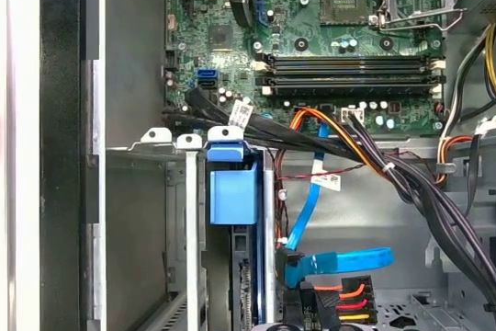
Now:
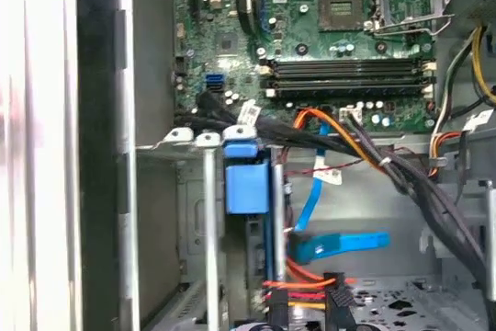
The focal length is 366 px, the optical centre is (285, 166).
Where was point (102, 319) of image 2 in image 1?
out of view
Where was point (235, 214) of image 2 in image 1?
[218, 225]
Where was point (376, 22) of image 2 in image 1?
[381, 16]
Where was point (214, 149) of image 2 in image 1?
[196, 152]
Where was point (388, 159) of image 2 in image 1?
[392, 164]
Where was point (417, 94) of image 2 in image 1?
[424, 94]
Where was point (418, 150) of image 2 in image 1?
[424, 154]
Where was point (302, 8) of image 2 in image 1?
[303, 0]
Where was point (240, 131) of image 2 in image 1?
[225, 132]
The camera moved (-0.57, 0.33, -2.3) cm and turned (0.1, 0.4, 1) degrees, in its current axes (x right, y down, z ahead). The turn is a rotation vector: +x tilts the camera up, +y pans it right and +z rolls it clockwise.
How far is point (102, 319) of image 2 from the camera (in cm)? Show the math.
In image 1: out of view, so can't triangulate
Estimated depth ≈ 18.2 cm
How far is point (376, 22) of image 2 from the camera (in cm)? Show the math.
In image 1: (381, 16)
Lens distortion: small
Corrected for the turn = (381, 16) rotated by (-0.1, -0.4, -1) degrees = (376, 15)
Disparity in y = 15 - 22 = -7 px, too small to triangulate
Estimated depth ≈ 33.9 cm
